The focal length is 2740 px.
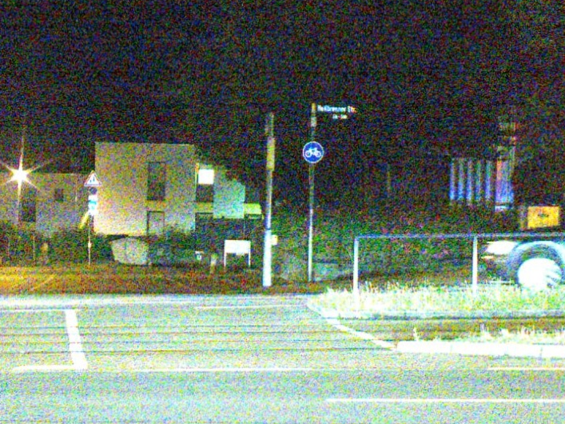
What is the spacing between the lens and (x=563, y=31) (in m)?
51.5

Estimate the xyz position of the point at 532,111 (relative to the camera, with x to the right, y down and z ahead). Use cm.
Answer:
(577, -229, 6342)

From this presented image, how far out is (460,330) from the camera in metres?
30.4

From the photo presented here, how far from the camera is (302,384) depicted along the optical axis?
21.9 metres

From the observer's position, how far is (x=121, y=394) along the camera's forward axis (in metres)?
20.8

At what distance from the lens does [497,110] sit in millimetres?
58727

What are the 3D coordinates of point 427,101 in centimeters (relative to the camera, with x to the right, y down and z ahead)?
(307, -233, 5817)

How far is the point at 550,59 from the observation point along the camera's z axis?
184 feet

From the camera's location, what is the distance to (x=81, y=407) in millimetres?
19707

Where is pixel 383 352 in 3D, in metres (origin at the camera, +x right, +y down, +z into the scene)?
(0.97, 1.34, 26.26)

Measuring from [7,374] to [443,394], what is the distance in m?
4.35

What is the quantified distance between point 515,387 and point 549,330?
830cm

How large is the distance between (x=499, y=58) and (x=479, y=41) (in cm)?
514

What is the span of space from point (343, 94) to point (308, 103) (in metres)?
0.77

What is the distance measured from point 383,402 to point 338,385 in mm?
1652

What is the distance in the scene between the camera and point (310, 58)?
193 ft

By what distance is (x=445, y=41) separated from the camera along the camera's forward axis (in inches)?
2284
